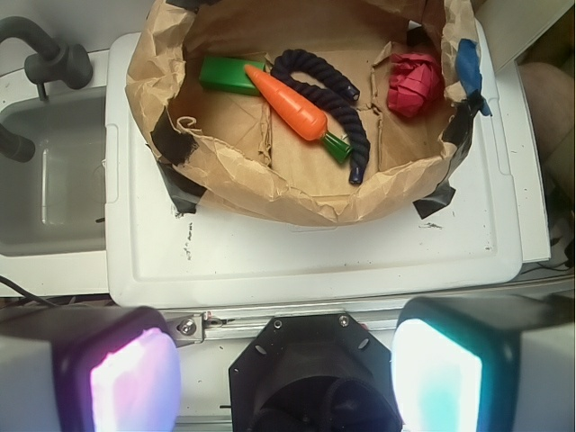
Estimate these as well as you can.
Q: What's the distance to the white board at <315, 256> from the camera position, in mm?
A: 279 mm
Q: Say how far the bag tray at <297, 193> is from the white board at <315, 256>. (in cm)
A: 12.8 cm
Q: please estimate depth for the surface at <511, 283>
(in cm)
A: 27.9 cm
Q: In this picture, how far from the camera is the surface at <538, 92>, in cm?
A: 40.2 cm
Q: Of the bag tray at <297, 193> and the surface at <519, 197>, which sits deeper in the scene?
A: the surface at <519, 197>
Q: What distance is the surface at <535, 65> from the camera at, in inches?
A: 16.3 in
